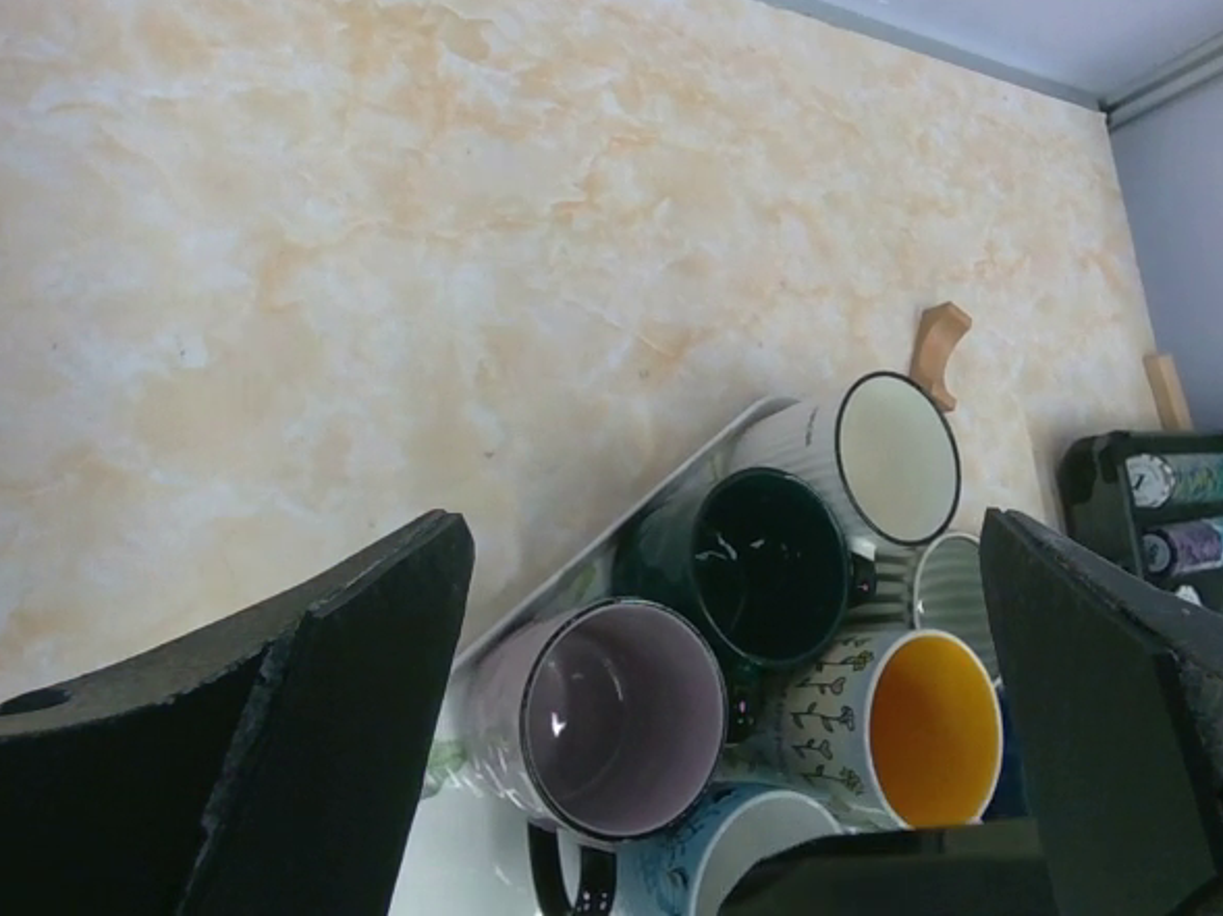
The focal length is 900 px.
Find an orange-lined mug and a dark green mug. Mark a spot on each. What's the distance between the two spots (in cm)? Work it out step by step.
Orange-lined mug: pixel (833, 730), depth ~ 37.5 cm
Dark green mug: pixel (736, 553), depth ~ 47.7 cm
Offset in the image plane ~ 7.1 cm
Depth offset = 47.7 - 37.5 = 10.2 cm
Distance = sqrt(offset in the image plane**2 + depth offset**2) = sqrt(7.1**2 + 10.2**2) = 12.4 cm
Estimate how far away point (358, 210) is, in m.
0.419
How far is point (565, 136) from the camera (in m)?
0.496
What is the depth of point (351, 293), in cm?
40.9
